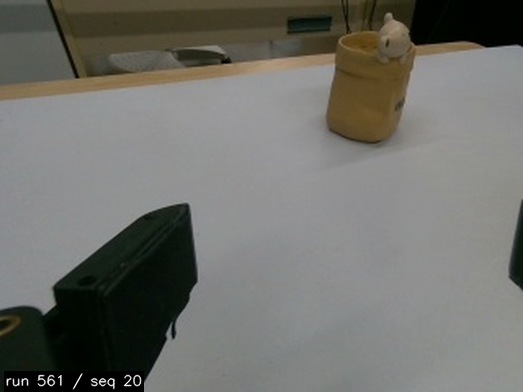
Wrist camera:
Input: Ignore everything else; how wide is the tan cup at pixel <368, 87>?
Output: 62 mm
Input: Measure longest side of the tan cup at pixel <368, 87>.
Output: 93 mm
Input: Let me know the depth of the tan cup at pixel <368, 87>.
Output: 296 mm
